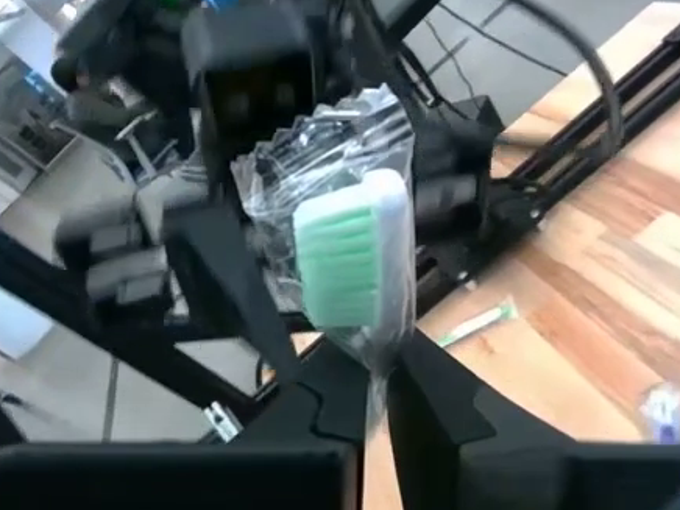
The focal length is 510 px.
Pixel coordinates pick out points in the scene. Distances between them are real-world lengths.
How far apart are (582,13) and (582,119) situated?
7.214ft

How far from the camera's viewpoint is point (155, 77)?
234 mm

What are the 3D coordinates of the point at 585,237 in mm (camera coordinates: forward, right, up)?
(548, 263, 18)

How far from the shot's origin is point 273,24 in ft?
0.610

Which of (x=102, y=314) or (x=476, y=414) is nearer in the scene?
(x=476, y=414)

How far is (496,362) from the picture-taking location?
521 millimetres

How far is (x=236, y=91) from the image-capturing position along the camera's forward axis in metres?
0.188

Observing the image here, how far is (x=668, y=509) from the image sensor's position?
36 mm

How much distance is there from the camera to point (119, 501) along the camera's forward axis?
0.035 m

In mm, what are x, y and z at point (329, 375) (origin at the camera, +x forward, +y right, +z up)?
(77, -2, -18)

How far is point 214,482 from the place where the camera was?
34mm

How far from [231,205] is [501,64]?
2.684 metres

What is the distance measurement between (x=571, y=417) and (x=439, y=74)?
2.742 metres

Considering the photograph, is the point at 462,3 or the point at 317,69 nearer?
the point at 317,69

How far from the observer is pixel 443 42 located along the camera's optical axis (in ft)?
10.204

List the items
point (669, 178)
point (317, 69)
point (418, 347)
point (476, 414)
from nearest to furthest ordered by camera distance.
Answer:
point (476, 414) < point (418, 347) < point (317, 69) < point (669, 178)

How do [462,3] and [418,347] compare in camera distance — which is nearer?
[418,347]

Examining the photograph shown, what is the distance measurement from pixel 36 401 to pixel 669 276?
12.881 ft

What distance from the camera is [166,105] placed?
24.5cm

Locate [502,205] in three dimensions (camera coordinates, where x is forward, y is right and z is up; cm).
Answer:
(60.4, 19.3, 5.9)

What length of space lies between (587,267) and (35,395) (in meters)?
3.941

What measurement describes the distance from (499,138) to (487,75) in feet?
6.705

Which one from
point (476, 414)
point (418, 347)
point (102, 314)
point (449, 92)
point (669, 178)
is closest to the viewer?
point (476, 414)
